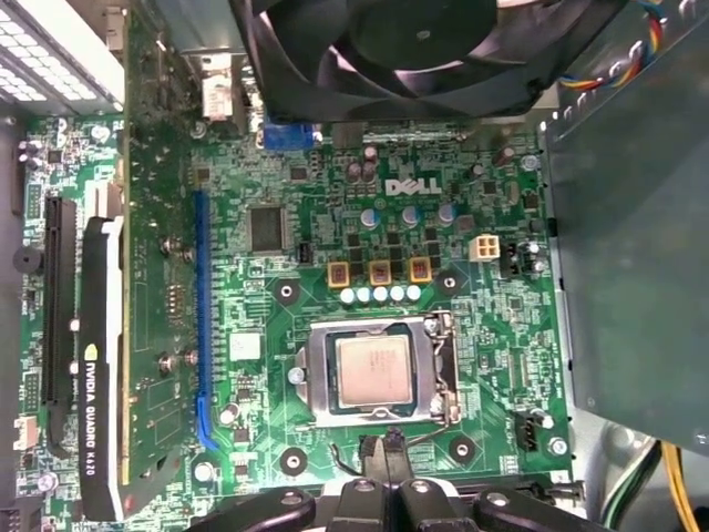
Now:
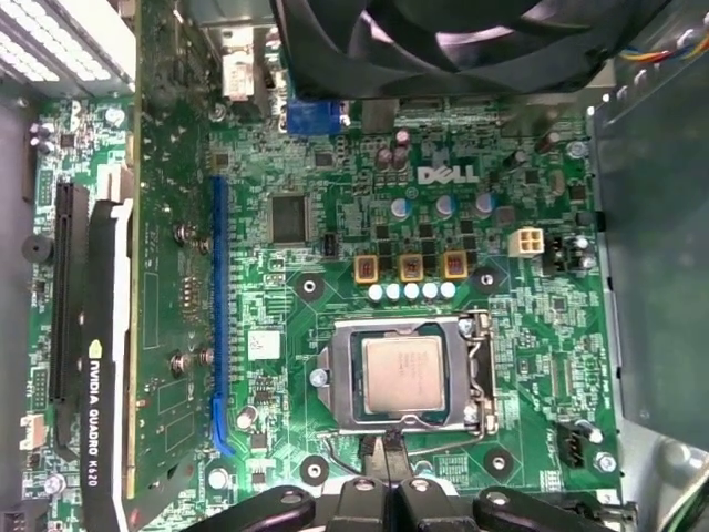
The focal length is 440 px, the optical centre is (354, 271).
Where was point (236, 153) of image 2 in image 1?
[216, 168]
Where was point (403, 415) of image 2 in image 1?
[375, 408]
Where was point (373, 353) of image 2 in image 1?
[346, 351]
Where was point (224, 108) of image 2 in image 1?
[204, 125]
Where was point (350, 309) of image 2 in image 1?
[324, 312]
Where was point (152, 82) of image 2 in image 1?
[139, 110]
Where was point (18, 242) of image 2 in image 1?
[8, 253]
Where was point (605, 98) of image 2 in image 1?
[554, 115]
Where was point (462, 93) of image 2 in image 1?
[420, 117]
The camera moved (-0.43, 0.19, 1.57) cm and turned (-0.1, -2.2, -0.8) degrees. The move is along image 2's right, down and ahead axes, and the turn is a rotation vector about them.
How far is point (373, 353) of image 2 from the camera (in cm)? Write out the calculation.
Same point in image 1: (346, 351)
Lens distortion: small
Corrected for the turn = (346, 351) rotated by (0.1, 2.2, 0.8) degrees = (362, 350)
Parallax in x = 362 - 373 = -11 px
Pixels from centre = 362 - 354 = 8 px
Depth = (focal length * move right - pixels from centre * move ahead) / parallax = (440 * (-0.43) - 8 * 1.57) / (-11) = (-189.2 - 12.56) / (-11) = -201.76 / (-11) = 18.3 cm
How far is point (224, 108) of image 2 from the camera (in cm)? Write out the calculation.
Same point in image 1: (204, 125)
Lens distortion: small
Corrected for the turn = (204, 125) rotated by (0.1, 2.2, 0.8) degrees = (225, 124)
Parallax in y = 124 - 108 = 16 px
Pixels from centre = 124 - 271 = -147 px
Depth = (focal length * move down - pixels from centre * move ahead) / parallax = (440 * 0.19 - (-147) * 1.57) / 16 = (83.6 - (-230.79)) / 16 = 314.39 / 16 = 19.6 cm
